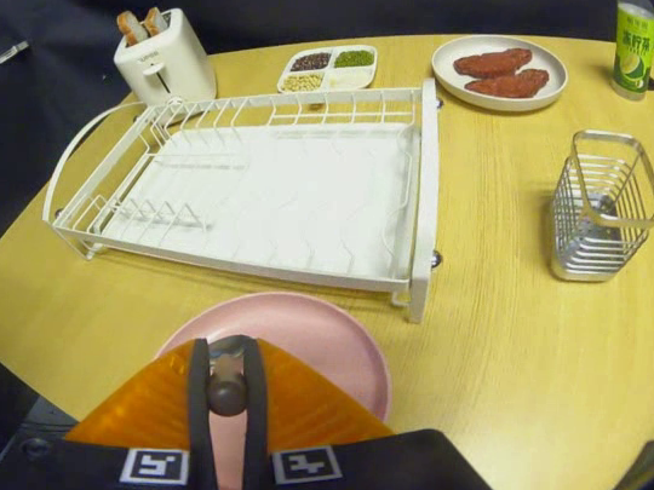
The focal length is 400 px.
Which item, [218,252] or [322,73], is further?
[322,73]

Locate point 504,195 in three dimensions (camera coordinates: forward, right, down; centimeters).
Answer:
(37.0, 18.1, -4.9)

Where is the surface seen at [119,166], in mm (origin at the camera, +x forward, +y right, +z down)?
(529, -311, -132)

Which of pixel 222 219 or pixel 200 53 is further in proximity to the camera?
pixel 200 53

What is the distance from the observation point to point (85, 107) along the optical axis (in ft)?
2.722

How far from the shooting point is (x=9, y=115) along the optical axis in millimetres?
683

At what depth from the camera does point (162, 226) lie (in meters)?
0.434

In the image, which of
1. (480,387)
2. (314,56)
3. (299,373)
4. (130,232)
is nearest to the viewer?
(299,373)

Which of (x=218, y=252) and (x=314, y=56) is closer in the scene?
(x=218, y=252)

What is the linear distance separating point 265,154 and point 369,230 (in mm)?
188

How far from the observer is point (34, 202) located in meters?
0.539

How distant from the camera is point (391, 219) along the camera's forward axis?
37.5cm

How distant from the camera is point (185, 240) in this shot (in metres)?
0.416

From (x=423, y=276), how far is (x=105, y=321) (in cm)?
32.1

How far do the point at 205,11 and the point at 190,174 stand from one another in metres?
0.485

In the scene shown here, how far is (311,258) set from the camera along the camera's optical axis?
0.370 m

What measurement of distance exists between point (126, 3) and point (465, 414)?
0.987 m

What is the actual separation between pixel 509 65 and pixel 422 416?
506mm

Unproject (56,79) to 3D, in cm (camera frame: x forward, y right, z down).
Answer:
(74.4, -66.8, -47.1)

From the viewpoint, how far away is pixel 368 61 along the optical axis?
55.6cm

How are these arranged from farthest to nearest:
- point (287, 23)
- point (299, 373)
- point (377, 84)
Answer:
point (287, 23)
point (377, 84)
point (299, 373)

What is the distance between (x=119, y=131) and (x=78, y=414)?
21.55 inches

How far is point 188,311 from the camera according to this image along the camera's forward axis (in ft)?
1.186
